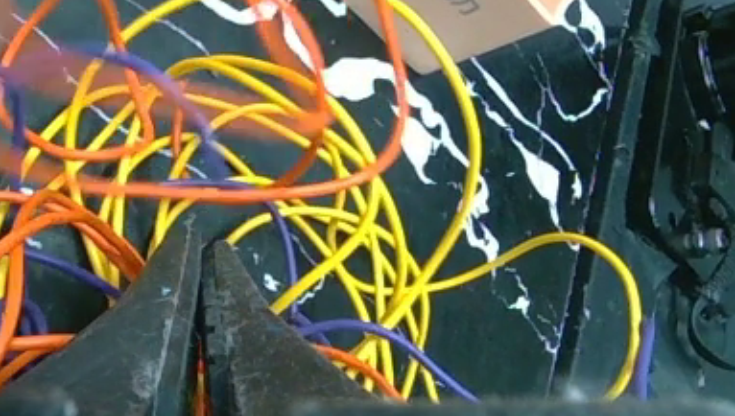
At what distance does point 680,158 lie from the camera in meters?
0.344

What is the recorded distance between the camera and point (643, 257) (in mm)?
317

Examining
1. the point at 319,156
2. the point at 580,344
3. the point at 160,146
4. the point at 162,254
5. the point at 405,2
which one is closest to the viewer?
the point at 162,254

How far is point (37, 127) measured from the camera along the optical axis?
14.7cm

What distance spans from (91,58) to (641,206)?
0.221 m

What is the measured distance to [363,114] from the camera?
222mm

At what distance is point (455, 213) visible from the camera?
0.241m

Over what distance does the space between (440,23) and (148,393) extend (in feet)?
0.537

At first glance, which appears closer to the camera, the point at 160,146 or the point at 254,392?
the point at 254,392

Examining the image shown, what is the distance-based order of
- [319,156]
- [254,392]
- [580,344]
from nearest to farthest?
[254,392] < [319,156] < [580,344]

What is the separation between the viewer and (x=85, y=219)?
0.450 feet

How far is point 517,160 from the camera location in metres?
0.271

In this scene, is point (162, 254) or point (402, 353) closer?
point (162, 254)

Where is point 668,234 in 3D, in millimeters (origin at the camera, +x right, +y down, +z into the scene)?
(106, 9, 324)

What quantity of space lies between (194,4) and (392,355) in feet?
0.311

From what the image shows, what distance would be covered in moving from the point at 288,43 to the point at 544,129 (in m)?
0.113

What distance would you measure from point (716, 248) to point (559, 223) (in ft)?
0.299

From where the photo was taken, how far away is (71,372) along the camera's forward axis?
0.084m

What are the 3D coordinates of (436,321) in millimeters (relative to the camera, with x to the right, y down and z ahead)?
(17, 29, 227)

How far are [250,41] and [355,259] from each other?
5.8 centimetres

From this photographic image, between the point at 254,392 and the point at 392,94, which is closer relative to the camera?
the point at 254,392

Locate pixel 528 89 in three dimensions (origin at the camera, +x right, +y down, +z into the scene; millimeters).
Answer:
(51, -40, 286)

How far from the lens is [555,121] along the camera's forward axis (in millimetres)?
294
